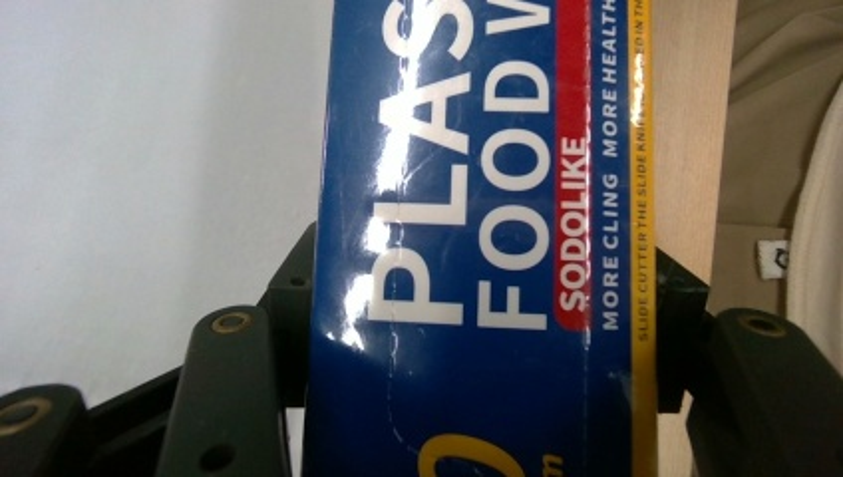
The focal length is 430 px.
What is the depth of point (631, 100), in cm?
7.5
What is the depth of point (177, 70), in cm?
18.7
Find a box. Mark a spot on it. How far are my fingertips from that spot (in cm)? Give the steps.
Where the fingertips would meet: at (460, 246), depth ≈ 11.2 cm
Box: at (484, 330), depth ≈ 7.2 cm
Forward = object depth - fingertip depth = 7.2 - 11.2 = -4.0 cm
Right of the fingertips ≈ 0.0 cm
Down from the fingertips ≈ 1.3 cm
Distance = sqrt(forward^2 + right^2 + down^2) = sqrt((-4.0)^2 + 0.0^2 + 1.3^2) = 4.2 cm
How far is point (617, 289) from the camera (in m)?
0.07
